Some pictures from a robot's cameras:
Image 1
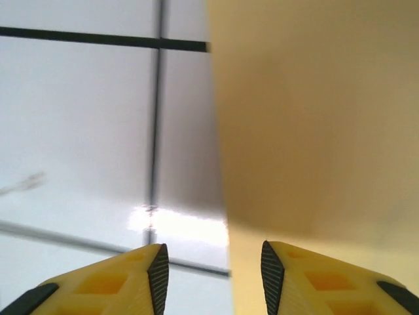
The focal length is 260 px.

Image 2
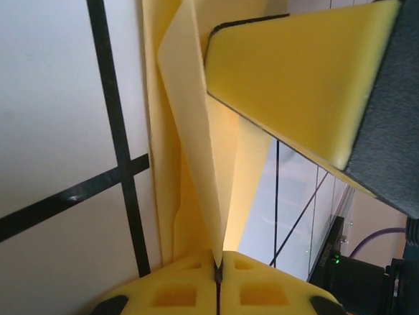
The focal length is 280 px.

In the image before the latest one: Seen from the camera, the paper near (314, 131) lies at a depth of 103 mm.
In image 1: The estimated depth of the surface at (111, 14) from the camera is 106 mm.
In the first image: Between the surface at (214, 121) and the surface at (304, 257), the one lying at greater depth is the surface at (214, 121).
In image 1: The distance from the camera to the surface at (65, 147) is 124 mm.
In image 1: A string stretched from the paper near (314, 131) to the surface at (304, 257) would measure 51 mm.
